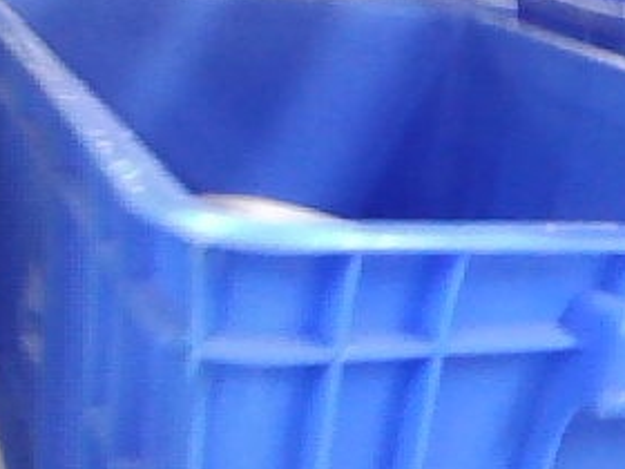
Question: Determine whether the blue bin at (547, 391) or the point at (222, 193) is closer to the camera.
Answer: the blue bin at (547, 391)

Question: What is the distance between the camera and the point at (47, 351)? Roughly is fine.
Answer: 38 cm

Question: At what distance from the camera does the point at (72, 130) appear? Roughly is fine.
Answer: 31 cm

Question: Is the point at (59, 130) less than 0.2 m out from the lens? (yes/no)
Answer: no

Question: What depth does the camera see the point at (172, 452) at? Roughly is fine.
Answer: 26 cm

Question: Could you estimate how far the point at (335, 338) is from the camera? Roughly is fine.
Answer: 24 cm

